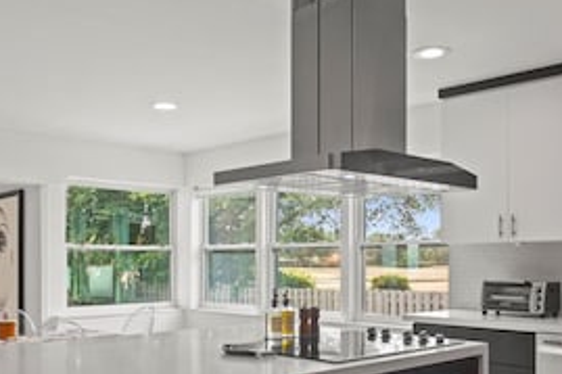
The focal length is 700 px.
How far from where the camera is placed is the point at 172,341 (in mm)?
2912

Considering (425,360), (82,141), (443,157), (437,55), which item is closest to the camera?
(425,360)

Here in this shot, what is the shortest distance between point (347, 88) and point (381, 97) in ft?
0.51

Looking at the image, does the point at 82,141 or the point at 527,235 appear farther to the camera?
the point at 82,141

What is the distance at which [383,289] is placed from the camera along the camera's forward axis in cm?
545

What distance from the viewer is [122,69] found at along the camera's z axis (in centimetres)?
415

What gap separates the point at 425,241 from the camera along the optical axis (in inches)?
202

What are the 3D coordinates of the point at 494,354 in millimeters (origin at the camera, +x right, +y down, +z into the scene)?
(1220, 966, 3991)

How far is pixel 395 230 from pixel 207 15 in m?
2.68

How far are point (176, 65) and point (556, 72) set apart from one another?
2164 mm

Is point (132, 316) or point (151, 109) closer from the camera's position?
point (151, 109)

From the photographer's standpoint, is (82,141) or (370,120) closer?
(370,120)

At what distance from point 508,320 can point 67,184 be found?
4.06 metres

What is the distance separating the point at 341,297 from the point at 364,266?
1.06 feet

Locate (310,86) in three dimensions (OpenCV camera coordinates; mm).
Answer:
(113, -393, 2848)

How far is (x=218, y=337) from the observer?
10.1 feet

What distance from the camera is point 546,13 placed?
3346 millimetres

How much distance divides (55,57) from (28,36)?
0.35 meters

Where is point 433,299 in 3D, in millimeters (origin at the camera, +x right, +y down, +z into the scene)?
(1118, 839, 5134)

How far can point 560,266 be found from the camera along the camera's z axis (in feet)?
14.5

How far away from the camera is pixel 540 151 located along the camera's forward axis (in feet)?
13.6

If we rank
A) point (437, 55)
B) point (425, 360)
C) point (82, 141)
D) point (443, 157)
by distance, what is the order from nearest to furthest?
point (425, 360)
point (437, 55)
point (443, 157)
point (82, 141)

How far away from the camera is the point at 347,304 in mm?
5548
